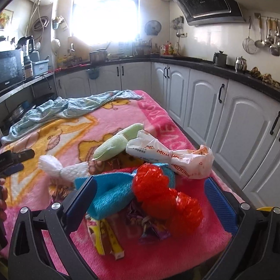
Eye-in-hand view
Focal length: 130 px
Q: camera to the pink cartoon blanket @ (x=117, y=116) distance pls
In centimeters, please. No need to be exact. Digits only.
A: 48
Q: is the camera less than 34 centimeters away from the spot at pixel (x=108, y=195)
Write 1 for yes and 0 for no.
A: 1
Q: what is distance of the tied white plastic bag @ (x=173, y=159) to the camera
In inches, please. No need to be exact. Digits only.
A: 9
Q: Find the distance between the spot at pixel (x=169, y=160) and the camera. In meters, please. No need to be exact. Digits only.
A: 0.24
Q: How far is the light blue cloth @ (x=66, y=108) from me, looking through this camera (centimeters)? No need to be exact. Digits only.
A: 56
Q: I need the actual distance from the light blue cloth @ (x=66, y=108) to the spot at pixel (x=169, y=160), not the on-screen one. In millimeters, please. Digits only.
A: 564
